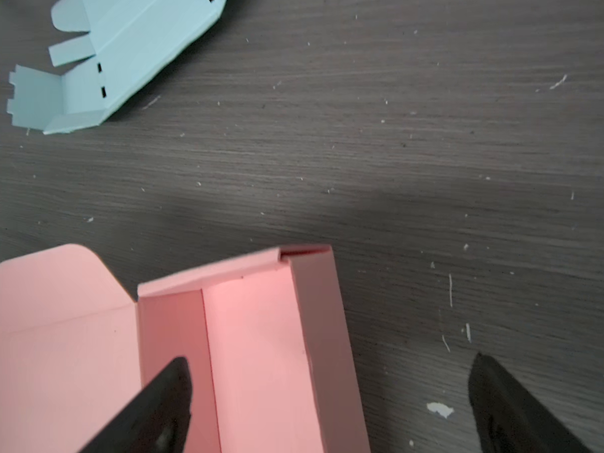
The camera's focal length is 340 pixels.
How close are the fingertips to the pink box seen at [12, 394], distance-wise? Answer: Around 236 mm to the pink box seen at [12, 394].
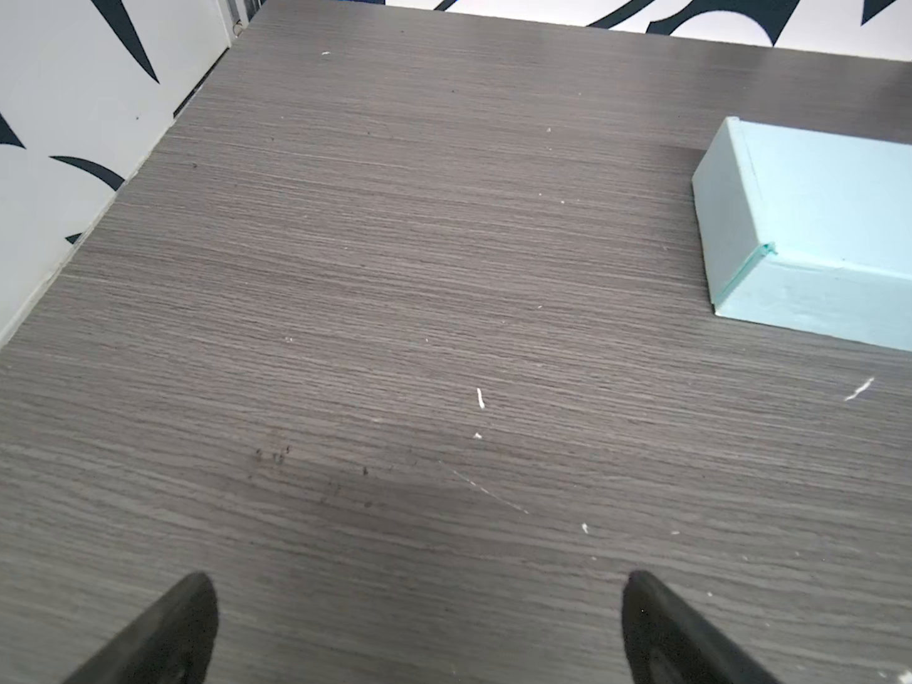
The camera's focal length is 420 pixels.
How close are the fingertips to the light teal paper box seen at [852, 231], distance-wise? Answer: Around 261 mm to the light teal paper box seen at [852, 231].
